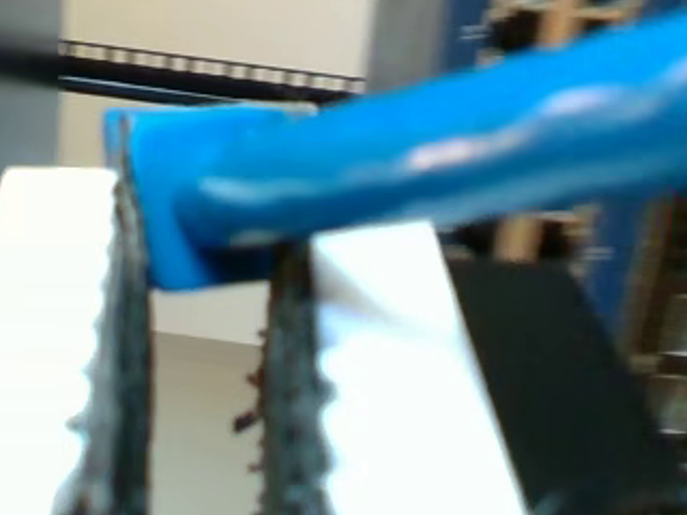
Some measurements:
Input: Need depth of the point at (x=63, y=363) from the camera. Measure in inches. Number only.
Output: 3.2
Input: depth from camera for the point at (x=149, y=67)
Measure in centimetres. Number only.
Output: 97.7
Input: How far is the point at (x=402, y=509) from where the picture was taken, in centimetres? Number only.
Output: 7.1
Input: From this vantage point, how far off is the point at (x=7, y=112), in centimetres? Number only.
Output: 58.3
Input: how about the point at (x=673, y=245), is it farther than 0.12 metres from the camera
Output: Yes.
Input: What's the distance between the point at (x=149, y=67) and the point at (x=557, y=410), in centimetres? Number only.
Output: 92.3
